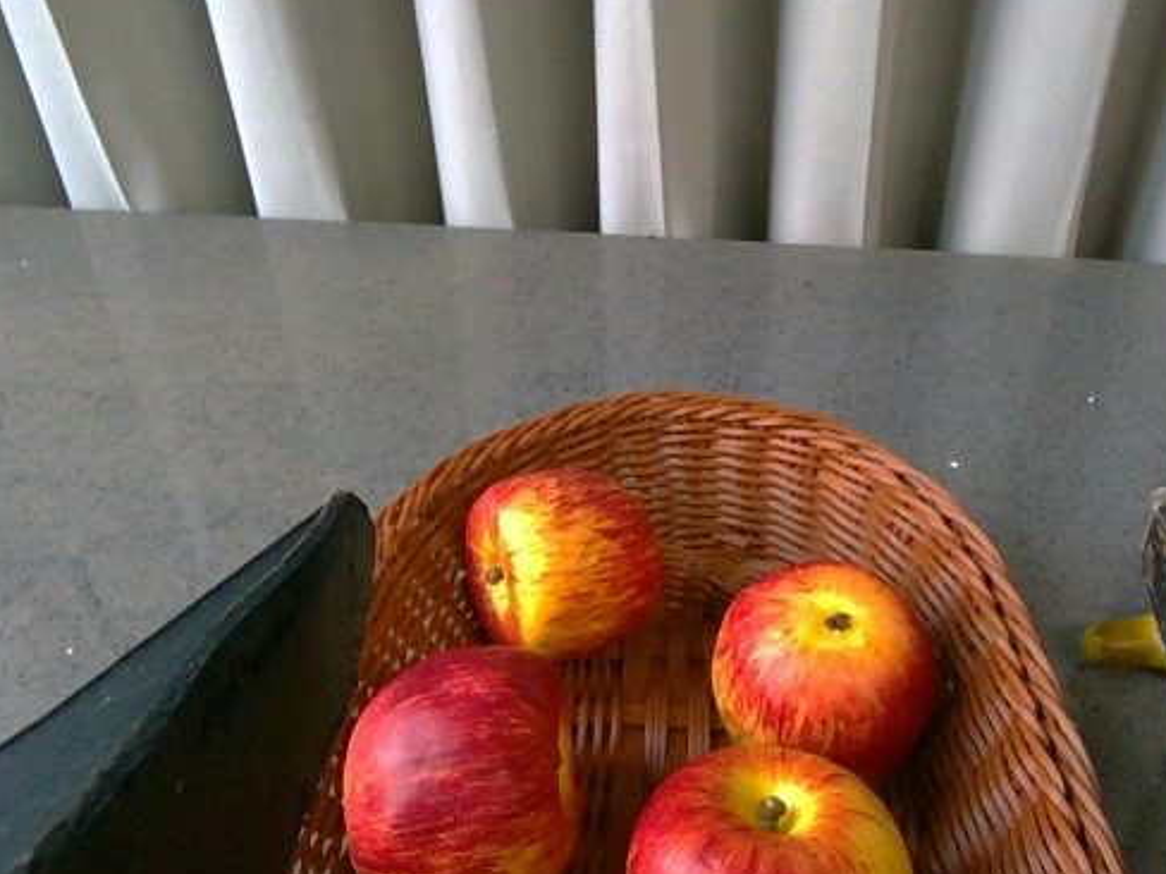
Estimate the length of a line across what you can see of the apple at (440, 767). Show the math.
Real size ~ 6.0 cm
Endpoints: (345, 767), (572, 767)
Size in the image = 572 - 345 = 227 px
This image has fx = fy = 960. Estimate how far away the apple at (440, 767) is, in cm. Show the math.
Distance = focal length * real size / size in the image = 960 * 6.0 / 227 = 25.4 cm
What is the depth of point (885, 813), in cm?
23.7
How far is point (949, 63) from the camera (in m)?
0.643
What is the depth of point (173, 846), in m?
0.067
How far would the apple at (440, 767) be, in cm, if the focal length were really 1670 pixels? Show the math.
Distance = focal length * real size / size in the image = 1670 * 6.0 / 227 = 44.1 cm
